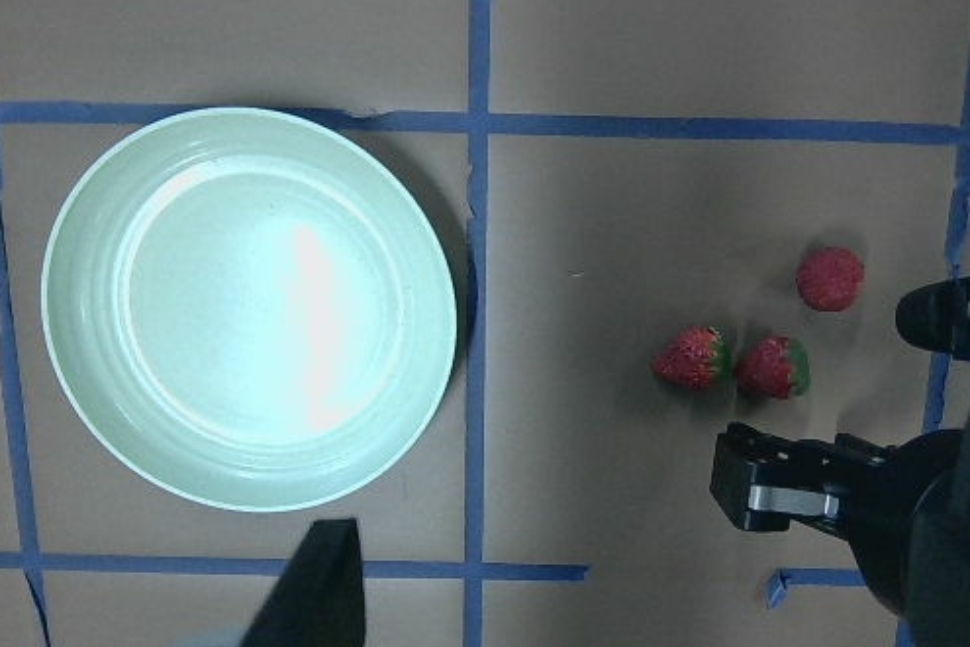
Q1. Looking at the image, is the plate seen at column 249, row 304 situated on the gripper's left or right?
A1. The answer is left.

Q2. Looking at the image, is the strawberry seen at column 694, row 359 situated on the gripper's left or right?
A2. The answer is right.

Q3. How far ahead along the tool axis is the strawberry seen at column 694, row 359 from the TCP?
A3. Something like 27.6 cm.

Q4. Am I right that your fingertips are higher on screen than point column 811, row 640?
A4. Yes.

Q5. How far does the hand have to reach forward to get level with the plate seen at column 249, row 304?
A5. Around 29.1 cm to go.

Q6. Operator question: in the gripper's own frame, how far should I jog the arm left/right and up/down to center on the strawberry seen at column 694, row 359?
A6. Move 4.2 cm right and 3.7 cm down.

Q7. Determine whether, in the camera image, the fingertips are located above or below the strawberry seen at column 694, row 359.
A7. The fingertips appear below the strawberry seen at column 694, row 359 in the camera image.

